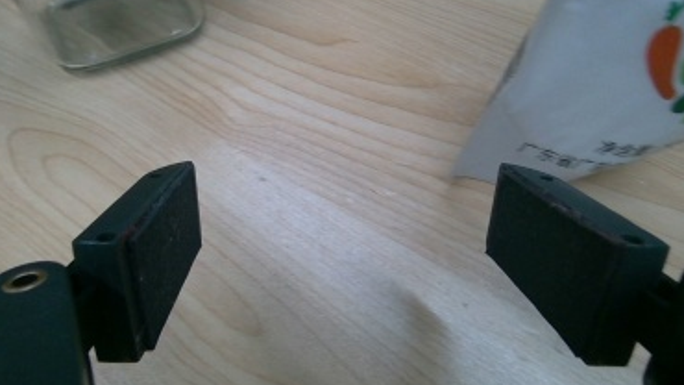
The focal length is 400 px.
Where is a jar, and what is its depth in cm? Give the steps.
Position in the image: (117, 6)
Opposite edges: (21, 10), (204, 10)
Size in the image = 204 − 21 = 183 px
Real size ≈ 7.2 cm
Depth = focal length × real size / size in the image = 400 × 7.2 / 183 = 15.7 cm
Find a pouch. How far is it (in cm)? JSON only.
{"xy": [603, 62], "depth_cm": 10.3}
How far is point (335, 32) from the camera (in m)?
0.199
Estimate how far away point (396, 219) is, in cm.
13.7
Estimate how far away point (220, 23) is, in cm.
20.1
